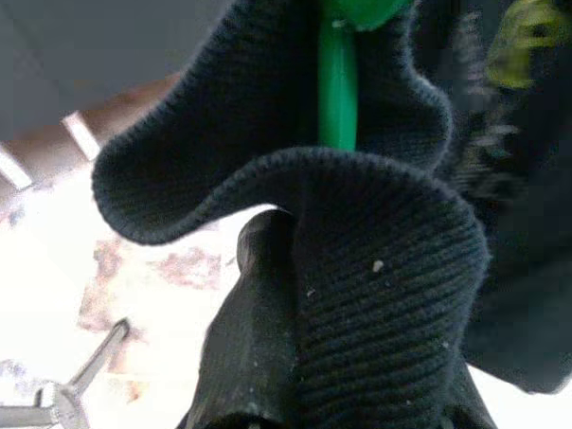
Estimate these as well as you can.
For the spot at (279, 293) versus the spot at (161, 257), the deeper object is the spot at (161, 257).
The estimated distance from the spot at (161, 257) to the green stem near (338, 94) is 87 centimeters.
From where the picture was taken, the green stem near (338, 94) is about 6 centimeters away.
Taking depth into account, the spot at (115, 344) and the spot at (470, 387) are 79 centimeters apart.
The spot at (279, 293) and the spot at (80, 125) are 108 centimeters apart.
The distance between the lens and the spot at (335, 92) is 6 centimeters.
